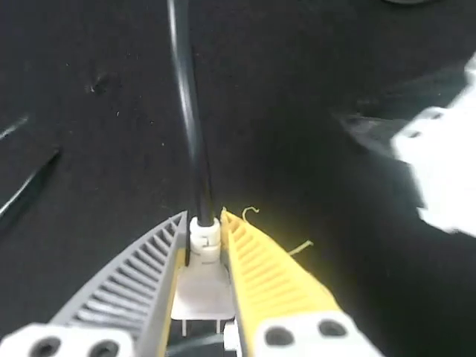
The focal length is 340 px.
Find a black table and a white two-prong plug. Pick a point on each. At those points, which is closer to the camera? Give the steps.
Black table: at (312, 97), depth ≈ 23.1 cm
White two-prong plug: at (202, 285), depth ≈ 12.6 cm
Comparison: 12.6 < 23.1
Closer: white two-prong plug
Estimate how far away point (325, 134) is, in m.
0.22
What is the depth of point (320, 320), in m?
0.08
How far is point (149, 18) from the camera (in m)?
0.26
